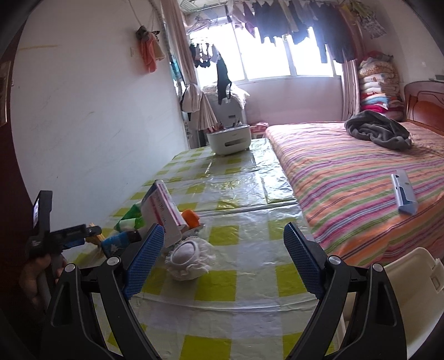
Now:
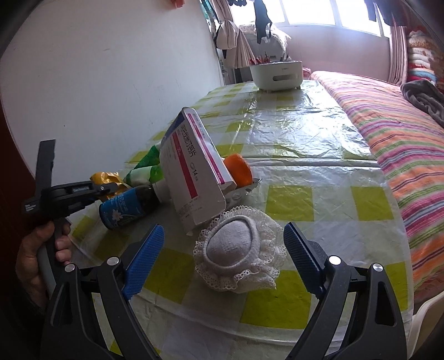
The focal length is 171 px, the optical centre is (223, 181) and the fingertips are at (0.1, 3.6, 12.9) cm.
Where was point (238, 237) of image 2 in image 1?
[187, 249]
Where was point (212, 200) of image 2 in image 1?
[173, 234]
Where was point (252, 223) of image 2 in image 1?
[195, 243]
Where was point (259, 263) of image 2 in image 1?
[197, 260]
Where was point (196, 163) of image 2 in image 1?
[164, 215]
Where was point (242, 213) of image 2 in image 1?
[190, 240]
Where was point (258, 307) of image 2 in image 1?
[204, 290]
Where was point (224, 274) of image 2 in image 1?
[181, 268]
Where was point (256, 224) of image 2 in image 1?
[197, 244]
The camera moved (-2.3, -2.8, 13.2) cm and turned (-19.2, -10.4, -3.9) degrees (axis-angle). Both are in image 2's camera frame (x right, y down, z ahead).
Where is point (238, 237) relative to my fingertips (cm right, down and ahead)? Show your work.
Match in image 1: (187, 249)
Lens distortion: too large to triangulate
Depth by eye ≈ 12.4 cm
Right of the camera ≈ 1.2 cm
Down from the camera ≈ 4.3 cm
From the fingertips = (right, down, depth) - fingertips = (1.2, 4.3, 12.4) - (0.1, 3.6, 12.9) = (1.1, 0.7, -0.5) cm
Is that point where the fingertips would close? yes
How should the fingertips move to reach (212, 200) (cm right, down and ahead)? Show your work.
Match in image 1: (173, 234)
Lens distortion: too large to triangulate
Depth by eye ≈ 15.6 cm
Right of the camera = (x - centre x) * depth / focal length = (212 - 223) * 15.6 / 171 = -1.0 cm
Down from the camera = (y - centre y) * depth / focal length = (200 - 181) * 15.6 / 171 = 1.7 cm
From the fingertips = (right, down, depth) - fingertips = (-1.0, 1.7, 15.6) - (0.1, 3.6, 12.9) = (-1.1, -1.9, 2.7) cm
Is that point where the fingertips would close? no
